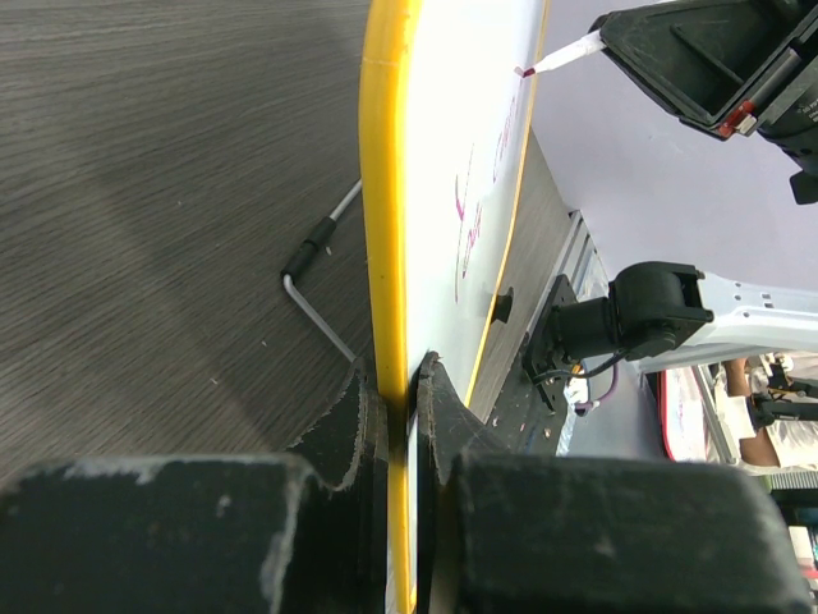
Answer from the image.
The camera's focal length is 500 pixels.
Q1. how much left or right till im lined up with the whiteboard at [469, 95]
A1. Right: 2.0cm

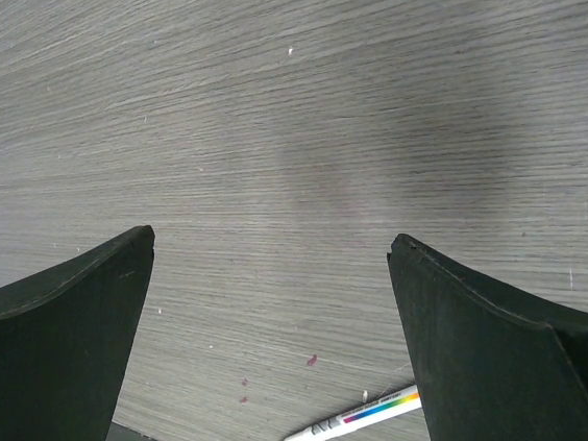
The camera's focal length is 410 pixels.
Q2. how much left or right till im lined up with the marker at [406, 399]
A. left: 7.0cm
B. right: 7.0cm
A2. B

